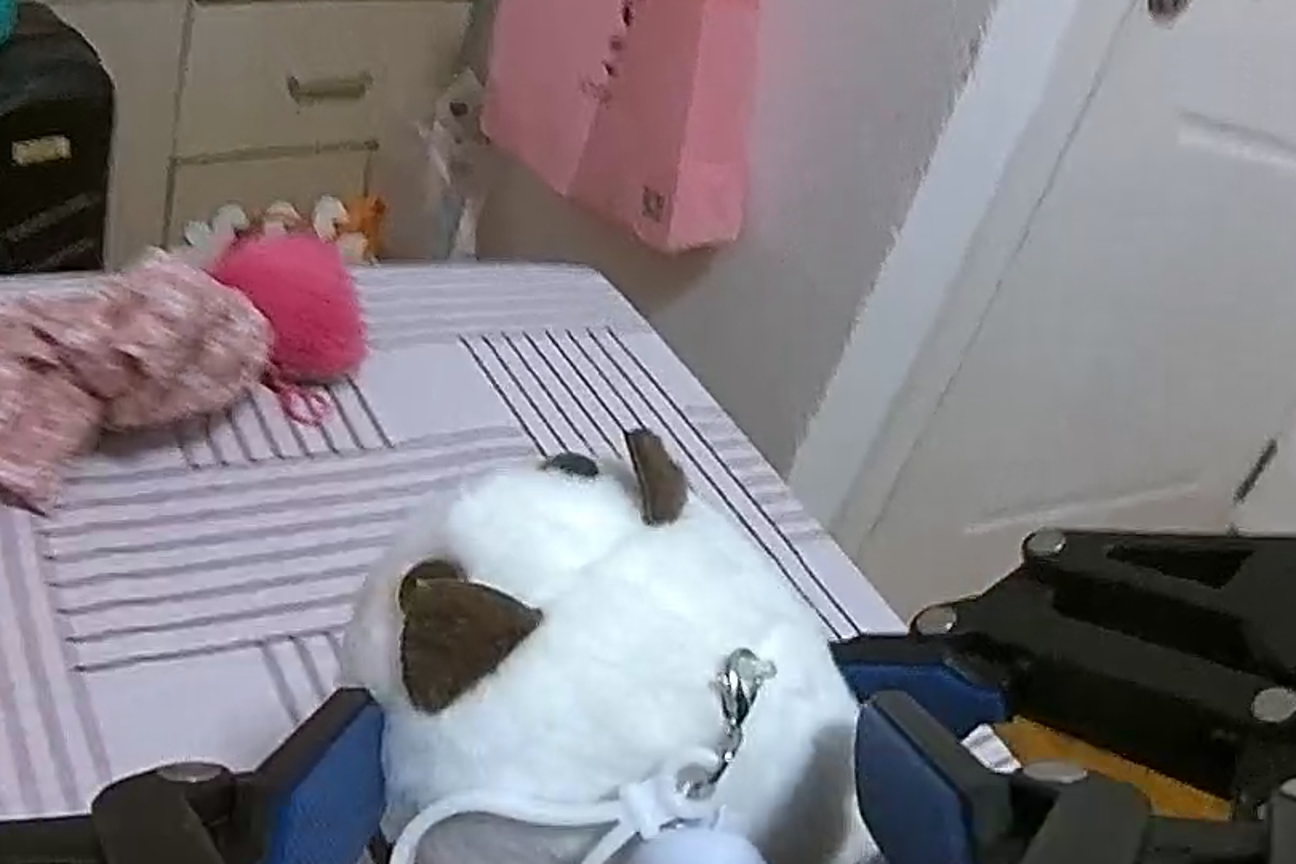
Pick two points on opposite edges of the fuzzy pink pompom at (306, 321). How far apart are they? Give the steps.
Physical size: about 6.3 cm
Endpoints: (258, 233), (340, 382)
Size in pixels = sqrt((340 - 258)^2 + (382 - 233)^2) = 170 px
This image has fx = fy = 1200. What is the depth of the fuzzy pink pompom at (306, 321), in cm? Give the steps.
Depth = focal length * physical size / size in pixels = 1200 * 6.3 / 170 = 44.5 cm
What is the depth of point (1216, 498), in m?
1.540
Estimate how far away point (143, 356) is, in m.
0.317
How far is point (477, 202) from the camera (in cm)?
129.8
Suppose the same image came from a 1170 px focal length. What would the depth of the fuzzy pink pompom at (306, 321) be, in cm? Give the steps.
Depth = focal length * physical size / size in pixels = 1170 * 6.3 / 170 = 43.4 cm
